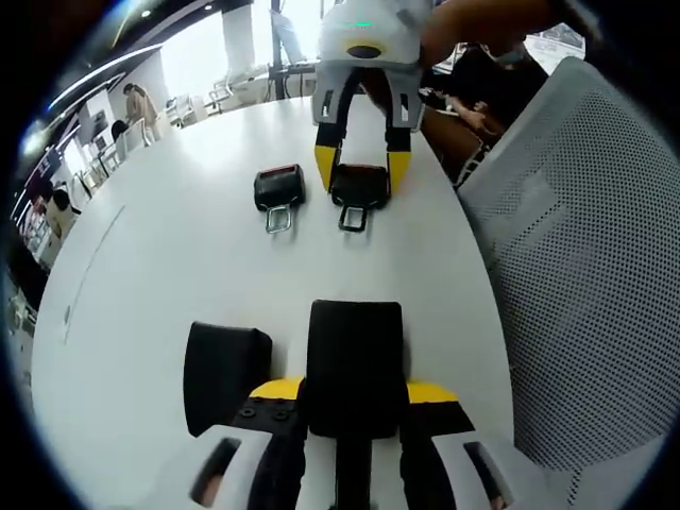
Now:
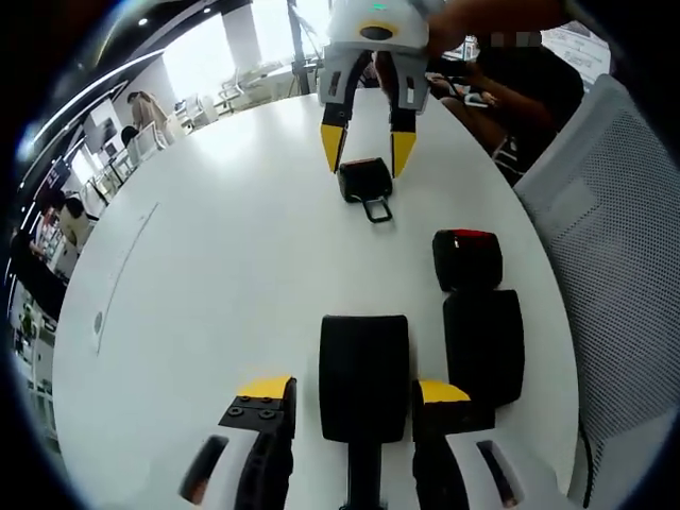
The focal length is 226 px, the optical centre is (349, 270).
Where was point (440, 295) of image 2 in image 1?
hidden
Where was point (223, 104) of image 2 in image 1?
[213, 105]
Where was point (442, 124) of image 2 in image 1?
hidden
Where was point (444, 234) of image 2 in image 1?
moved
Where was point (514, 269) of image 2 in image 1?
[430, 286]
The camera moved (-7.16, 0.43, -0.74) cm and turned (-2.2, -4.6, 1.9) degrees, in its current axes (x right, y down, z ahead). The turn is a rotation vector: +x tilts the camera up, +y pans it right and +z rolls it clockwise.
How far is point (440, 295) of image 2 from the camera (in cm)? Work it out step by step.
In image 1: hidden, so can't triangulate
Estimated depth ≈ 15.3 cm
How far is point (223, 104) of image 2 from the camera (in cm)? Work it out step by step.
In image 1: (213, 105)
Lens distortion: too large to triangulate
Estimated depth ≈ 270.1 cm
